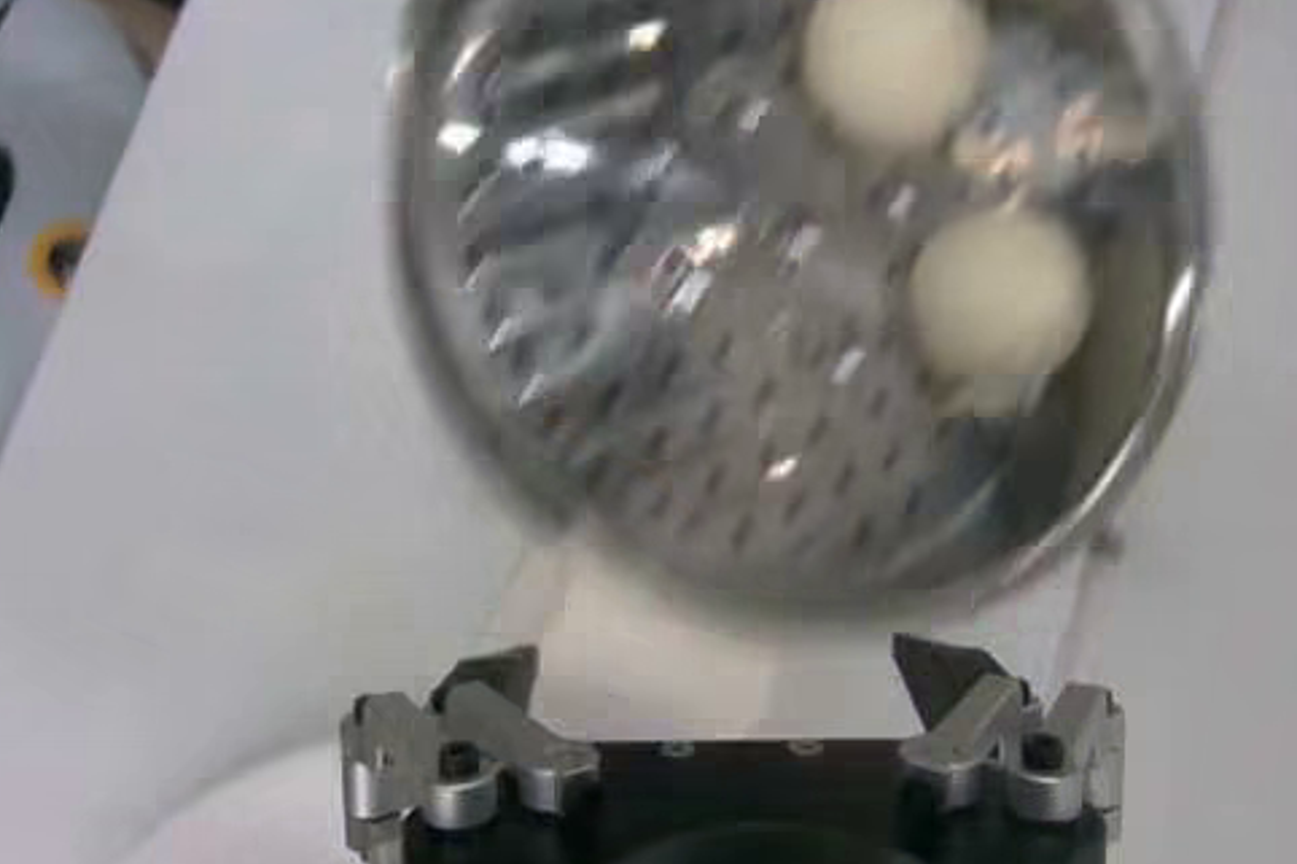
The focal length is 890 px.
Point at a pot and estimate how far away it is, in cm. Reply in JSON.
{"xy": [754, 453], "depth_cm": 34.9}
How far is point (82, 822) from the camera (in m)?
0.40
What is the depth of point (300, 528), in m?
0.44
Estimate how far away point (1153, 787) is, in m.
0.56
